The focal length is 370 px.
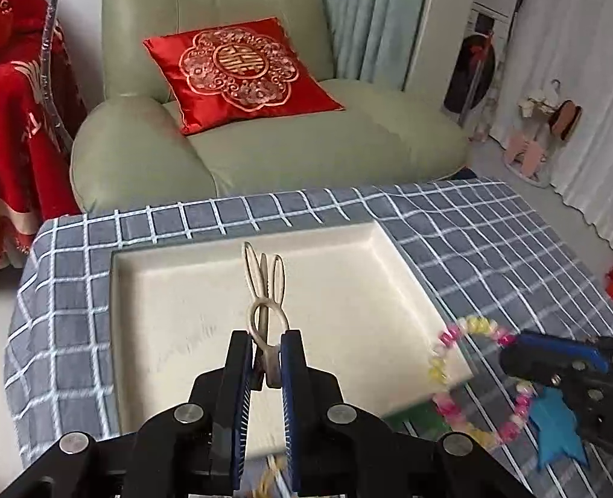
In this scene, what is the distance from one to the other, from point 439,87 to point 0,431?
183.9 centimetres

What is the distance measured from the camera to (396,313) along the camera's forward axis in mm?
372

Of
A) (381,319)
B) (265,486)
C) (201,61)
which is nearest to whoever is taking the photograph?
(265,486)

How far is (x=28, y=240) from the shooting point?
0.674 meters

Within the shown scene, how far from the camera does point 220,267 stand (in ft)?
1.220

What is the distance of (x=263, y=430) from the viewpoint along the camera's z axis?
0.857 feet

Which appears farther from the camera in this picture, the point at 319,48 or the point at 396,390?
the point at 319,48

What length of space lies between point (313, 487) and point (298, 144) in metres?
0.758

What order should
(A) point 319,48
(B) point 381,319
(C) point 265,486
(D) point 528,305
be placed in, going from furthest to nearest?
(A) point 319,48
(D) point 528,305
(B) point 381,319
(C) point 265,486

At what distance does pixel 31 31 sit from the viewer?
815 mm

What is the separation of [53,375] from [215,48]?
0.869 meters

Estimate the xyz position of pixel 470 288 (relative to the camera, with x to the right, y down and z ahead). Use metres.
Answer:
(0.200, 0.048, 0.421)

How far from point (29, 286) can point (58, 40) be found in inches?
44.14

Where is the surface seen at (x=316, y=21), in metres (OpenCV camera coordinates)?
(0.054, -0.808, 1.151)

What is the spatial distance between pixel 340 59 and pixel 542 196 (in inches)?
60.70

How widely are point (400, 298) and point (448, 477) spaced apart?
340 millimetres

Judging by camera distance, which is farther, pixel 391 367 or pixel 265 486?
pixel 391 367

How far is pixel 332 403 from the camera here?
86 millimetres

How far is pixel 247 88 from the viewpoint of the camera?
0.831 meters

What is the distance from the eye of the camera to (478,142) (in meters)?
2.280

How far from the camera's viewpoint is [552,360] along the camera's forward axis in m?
0.148

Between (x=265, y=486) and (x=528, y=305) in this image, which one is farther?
(x=528, y=305)

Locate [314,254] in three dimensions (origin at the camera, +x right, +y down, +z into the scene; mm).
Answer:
(9, 6, 411)
